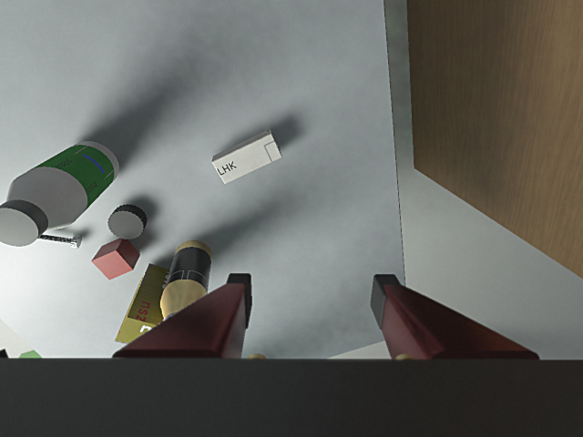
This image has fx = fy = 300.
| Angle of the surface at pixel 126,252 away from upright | 0 degrees |
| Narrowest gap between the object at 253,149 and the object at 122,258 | 143 mm |
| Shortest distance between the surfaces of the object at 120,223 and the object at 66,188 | 27 mm |
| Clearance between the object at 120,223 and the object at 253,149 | 104 mm |
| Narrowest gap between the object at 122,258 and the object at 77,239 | 21 mm |
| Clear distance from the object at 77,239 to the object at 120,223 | 41 mm |
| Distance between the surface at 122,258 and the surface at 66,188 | 130 mm |
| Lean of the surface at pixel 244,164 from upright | 90 degrees |
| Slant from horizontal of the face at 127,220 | 0 degrees |
